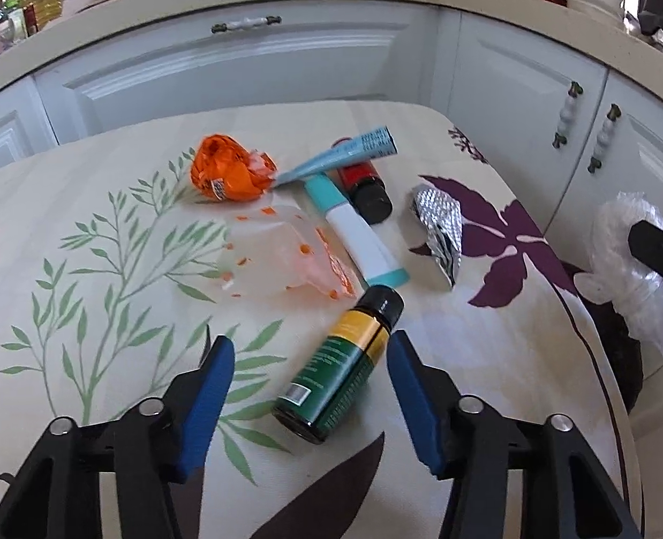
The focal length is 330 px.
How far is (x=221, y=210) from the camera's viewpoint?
0.202 metres

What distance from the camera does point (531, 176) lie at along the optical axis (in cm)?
50.9

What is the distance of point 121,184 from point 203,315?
16.8 centimetres

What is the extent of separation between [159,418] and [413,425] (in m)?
0.070

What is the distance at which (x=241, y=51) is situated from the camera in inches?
18.23

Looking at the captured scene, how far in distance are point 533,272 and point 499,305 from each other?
3.9 centimetres

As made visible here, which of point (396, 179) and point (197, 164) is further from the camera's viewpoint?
point (396, 179)

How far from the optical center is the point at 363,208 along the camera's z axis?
18.7 centimetres

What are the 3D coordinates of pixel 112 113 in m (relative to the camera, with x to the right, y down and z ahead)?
(-0.383, -0.274, 0.437)

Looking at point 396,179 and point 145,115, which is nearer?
point 396,179

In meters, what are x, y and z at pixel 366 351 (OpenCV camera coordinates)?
(0.013, 0.031, 0.120)

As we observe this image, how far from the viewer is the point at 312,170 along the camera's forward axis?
203mm

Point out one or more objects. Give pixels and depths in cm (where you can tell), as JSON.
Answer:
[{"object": "foil blister pack", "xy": [439, 221], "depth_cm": 17.4}, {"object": "dark green bottle", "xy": [337, 366], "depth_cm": 11.3}, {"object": "teal-and-white tube", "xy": [359, 243], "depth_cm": 17.5}, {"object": "orange wrapper", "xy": [228, 171], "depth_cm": 18.8}, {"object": "clear printed bag", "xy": [283, 259]}, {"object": "flat blue tube", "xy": [343, 155], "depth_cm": 19.2}]

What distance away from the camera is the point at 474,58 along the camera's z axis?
51.2cm

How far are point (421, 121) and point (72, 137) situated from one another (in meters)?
0.585

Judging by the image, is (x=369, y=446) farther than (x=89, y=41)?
No

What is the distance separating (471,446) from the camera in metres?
0.064

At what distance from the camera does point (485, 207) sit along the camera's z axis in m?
0.210
